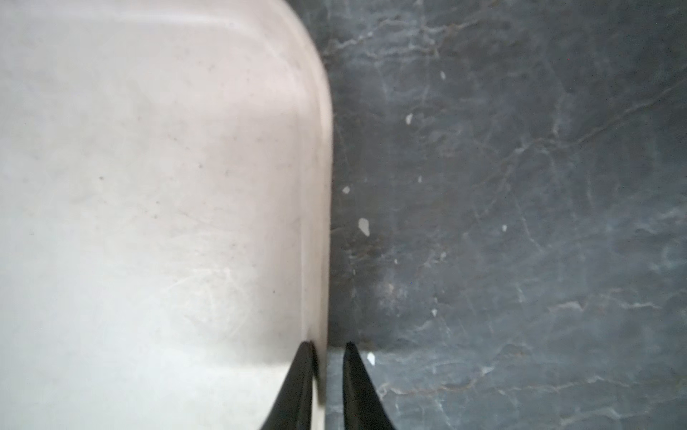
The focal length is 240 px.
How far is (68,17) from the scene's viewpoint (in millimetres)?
68

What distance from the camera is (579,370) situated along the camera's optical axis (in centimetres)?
11.1

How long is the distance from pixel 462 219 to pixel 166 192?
0.11 metres

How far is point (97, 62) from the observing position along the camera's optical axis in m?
0.07

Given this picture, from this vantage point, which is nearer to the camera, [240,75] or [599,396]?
[240,75]

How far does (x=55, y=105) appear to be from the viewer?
7.3 centimetres

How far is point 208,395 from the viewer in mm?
103

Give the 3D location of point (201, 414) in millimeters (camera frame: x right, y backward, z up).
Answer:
(-56, -106, -81)

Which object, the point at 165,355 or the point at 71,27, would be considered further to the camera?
the point at 165,355

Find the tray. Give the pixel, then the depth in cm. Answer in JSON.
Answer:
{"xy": [149, 185], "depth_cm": 8.0}

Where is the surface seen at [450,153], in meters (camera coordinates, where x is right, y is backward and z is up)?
(0.042, -0.085, 0.020)

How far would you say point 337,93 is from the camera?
0.259 feet

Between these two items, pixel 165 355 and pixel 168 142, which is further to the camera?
pixel 165 355

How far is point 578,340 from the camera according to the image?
0.350 ft

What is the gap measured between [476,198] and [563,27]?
55 mm

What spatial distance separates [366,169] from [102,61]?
0.09m

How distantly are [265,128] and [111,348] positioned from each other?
101mm

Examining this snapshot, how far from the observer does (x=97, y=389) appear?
10.0 cm
